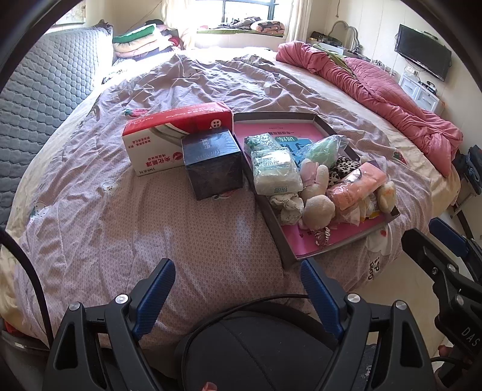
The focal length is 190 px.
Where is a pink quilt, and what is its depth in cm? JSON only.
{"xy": [369, 88], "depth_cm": 58.4}
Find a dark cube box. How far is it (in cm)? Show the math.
Pixel: (213, 156)
Edges: (186, 169), (241, 153)
Span in the image = sqrt((241 - 186)**2 + (169 - 153)**2) = 57 px
Physical span ~ 7.3 cm
Depth = focal length * physical span / span in the image = 190 * 7.3 / 57 = 24.3 cm
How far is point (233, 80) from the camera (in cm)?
56.4
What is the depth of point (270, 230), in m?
0.237
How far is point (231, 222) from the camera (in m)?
0.243
